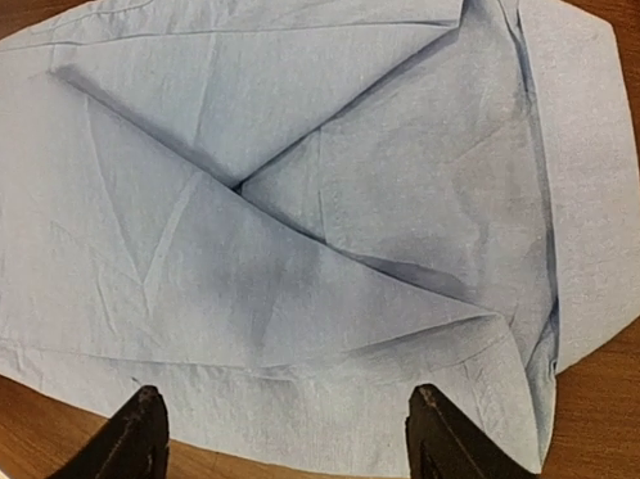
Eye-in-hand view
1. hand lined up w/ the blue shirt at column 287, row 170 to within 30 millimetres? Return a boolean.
True
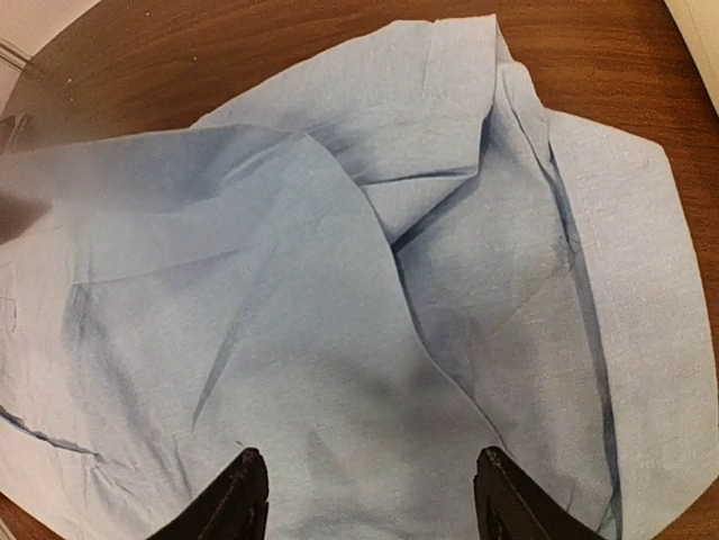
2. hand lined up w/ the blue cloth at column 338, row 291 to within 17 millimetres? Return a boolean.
False
